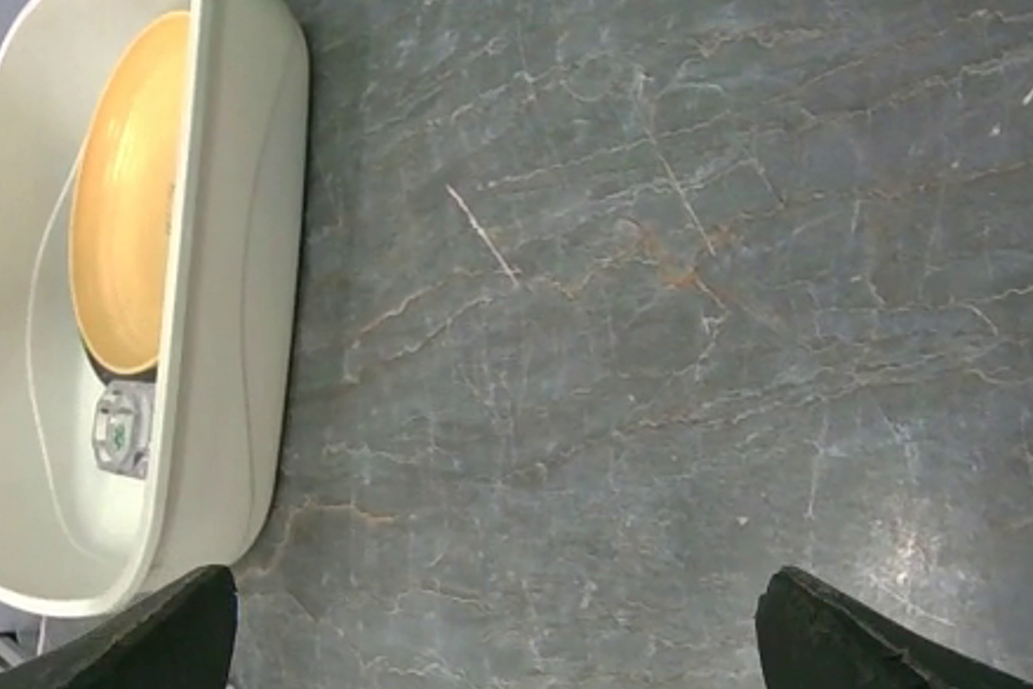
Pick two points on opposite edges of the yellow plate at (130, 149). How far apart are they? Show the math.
Real size ≈ 19.3 cm
Edge pixels: (106, 367), (140, 34)
Apparent size = √((140 − 106)² + (367 − 34)²) = 335 px
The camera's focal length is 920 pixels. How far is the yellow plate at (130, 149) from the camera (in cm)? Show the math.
Distance from the camera = focal length × real size / apparent size = 920 × 19.3 / 335 = 53.0 cm
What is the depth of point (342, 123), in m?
0.463
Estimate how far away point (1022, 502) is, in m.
0.247
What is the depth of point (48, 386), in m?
0.613
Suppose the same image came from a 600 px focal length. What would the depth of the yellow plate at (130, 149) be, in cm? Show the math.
Distance from the camera = focal length × real size / apparent size = 600 × 19.3 / 335 = 34.6 cm
